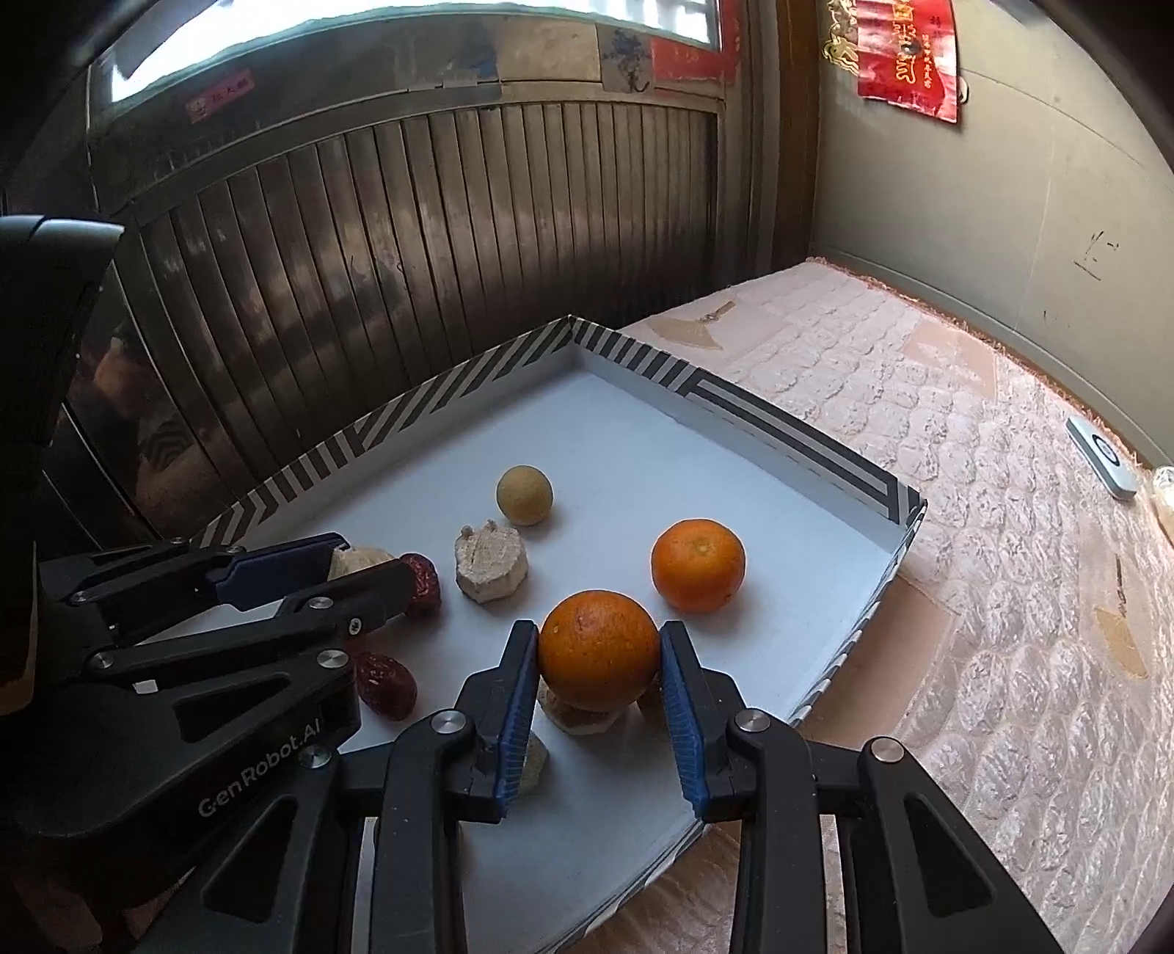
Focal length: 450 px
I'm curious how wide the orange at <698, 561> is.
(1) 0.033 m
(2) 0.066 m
(1) 0.033 m

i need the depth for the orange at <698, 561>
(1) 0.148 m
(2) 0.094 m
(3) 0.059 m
(1) 0.148 m

